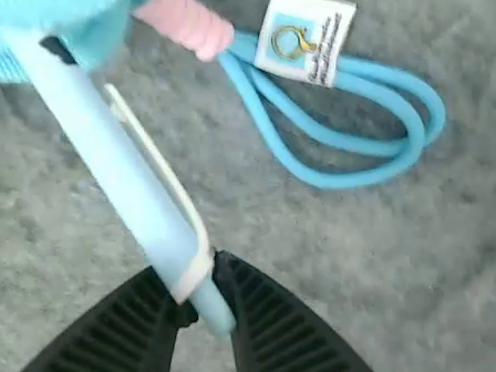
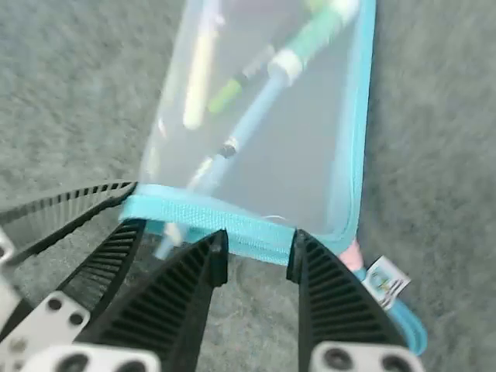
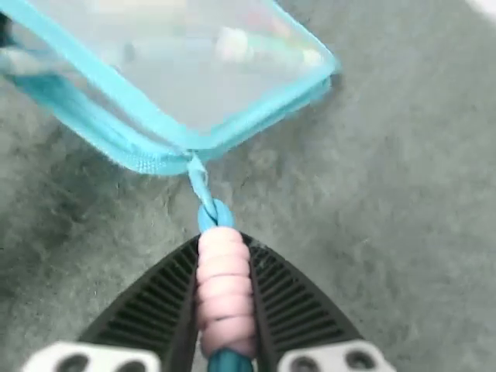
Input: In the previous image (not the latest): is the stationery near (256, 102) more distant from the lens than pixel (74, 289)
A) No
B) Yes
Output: B) Yes
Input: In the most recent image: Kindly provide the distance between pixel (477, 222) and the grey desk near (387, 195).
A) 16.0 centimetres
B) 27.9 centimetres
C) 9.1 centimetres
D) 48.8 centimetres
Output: C) 9.1 centimetres
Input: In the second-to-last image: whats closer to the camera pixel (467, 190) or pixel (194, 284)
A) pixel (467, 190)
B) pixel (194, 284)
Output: B) pixel (194, 284)
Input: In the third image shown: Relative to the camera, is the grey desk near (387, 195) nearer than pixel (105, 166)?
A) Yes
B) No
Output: B) No
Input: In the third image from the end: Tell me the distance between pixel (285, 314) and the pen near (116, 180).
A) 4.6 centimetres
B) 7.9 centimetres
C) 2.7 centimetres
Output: A) 4.6 centimetres
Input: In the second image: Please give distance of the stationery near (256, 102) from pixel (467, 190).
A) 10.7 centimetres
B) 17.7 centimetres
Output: B) 17.7 centimetres
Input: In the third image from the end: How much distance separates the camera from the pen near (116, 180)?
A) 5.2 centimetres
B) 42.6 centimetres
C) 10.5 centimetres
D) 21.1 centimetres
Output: C) 10.5 centimetres
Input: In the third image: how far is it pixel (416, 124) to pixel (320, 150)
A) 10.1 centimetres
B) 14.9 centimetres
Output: A) 10.1 centimetres
